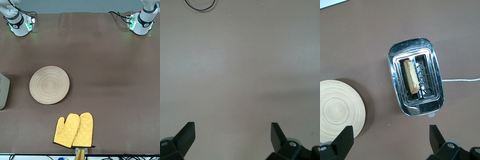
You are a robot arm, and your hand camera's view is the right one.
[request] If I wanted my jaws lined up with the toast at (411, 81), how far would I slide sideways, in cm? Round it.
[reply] I'd say 5 cm right.
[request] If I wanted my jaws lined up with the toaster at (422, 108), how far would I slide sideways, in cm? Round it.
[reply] I'd say 8 cm right.
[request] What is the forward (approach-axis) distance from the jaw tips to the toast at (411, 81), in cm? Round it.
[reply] It's 23 cm.
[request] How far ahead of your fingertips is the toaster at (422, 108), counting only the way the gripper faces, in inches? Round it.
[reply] It's 10 in.
